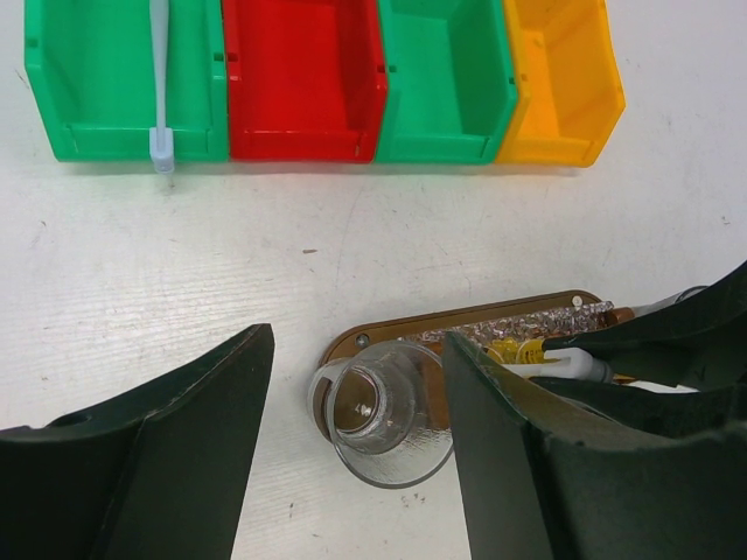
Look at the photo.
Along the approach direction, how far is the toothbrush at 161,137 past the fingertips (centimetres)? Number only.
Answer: 20.2
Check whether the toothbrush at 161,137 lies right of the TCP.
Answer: no
